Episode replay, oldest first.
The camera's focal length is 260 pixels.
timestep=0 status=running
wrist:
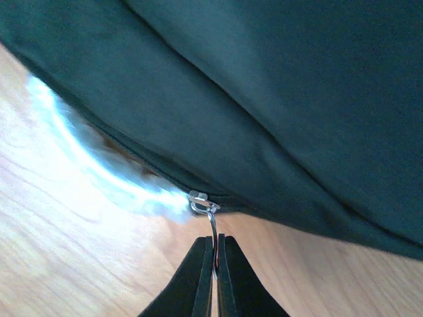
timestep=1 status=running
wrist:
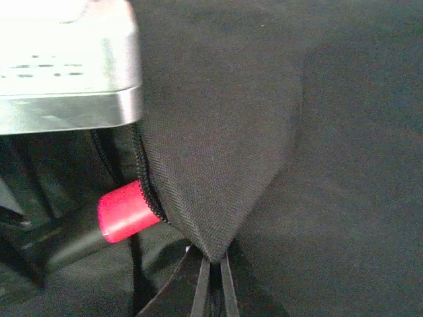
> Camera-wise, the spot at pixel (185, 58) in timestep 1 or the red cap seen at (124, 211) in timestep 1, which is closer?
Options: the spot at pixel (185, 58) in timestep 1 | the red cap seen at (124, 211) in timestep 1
the red cap seen at (124, 211) in timestep 1
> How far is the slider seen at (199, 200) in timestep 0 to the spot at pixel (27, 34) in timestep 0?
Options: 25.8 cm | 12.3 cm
12.3 cm
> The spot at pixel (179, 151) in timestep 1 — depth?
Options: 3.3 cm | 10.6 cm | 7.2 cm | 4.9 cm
10.6 cm
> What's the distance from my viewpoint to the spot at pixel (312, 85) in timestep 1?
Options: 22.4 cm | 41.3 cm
22.4 cm
